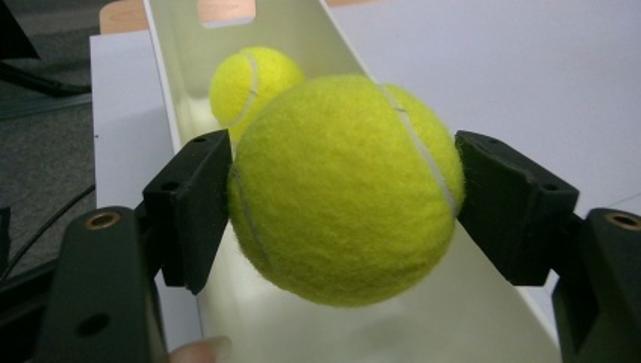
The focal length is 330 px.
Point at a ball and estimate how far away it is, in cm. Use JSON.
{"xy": [343, 188], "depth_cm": 7.9}
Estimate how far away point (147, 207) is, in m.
0.075
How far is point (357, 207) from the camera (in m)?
0.079
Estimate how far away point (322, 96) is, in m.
0.086
